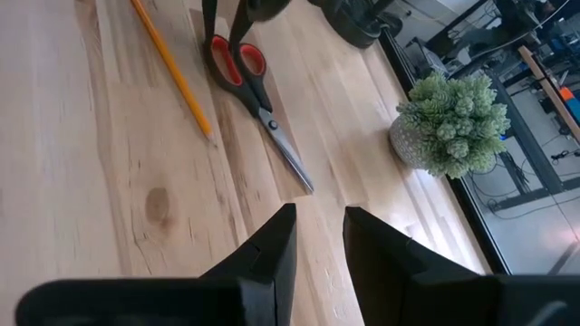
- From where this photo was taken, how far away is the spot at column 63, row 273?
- roughly 6.6in
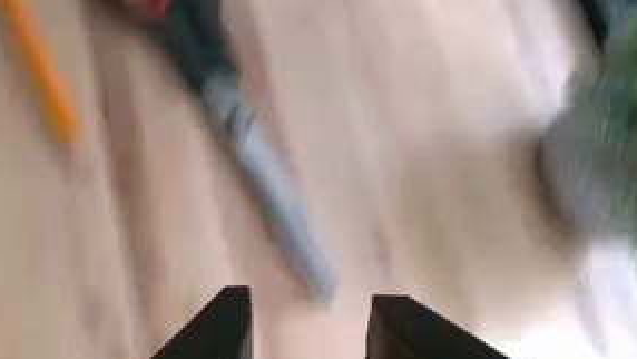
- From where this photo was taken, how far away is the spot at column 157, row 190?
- roughly 10.3in
